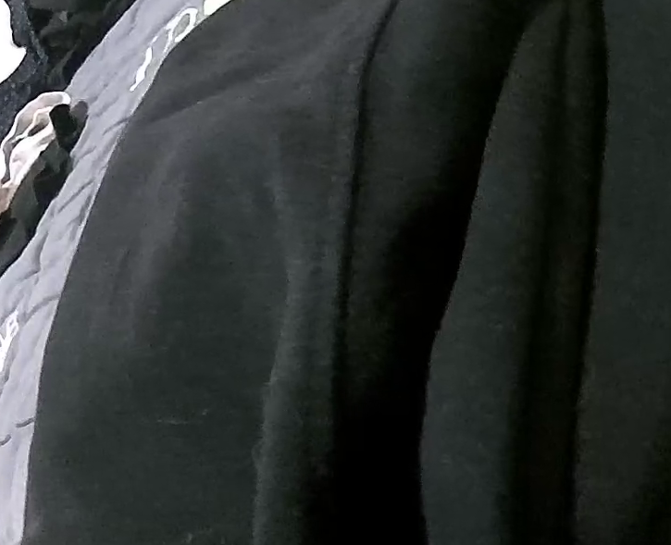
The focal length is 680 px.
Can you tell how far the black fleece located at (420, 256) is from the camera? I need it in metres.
0.11 metres
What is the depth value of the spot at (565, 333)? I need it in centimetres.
10 centimetres
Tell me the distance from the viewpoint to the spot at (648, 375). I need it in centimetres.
9 centimetres
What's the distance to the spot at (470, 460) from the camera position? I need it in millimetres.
87 millimetres
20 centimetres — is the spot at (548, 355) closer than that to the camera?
yes
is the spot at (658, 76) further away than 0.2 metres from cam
no
